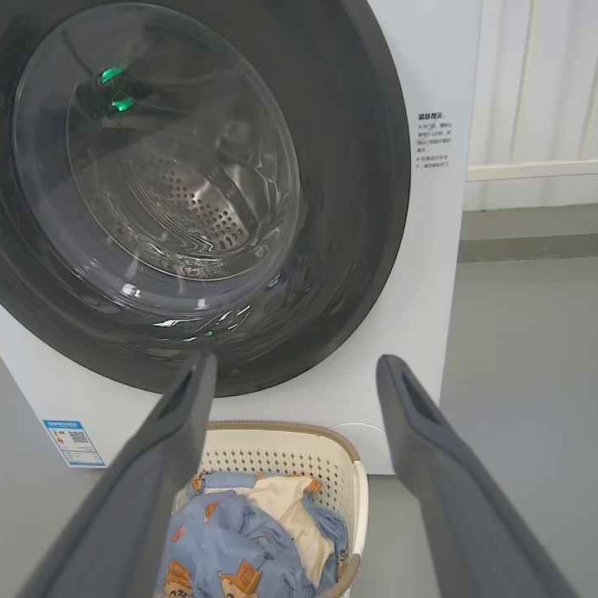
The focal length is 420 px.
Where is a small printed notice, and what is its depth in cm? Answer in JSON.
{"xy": [433, 152], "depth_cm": 36.3}
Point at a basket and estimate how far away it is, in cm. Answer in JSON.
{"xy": [288, 449], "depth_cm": 55.5}
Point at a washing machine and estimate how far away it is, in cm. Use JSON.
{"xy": [181, 160], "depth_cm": 43.9}
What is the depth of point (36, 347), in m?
0.542
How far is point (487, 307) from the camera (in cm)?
96.3
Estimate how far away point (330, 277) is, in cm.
40.0
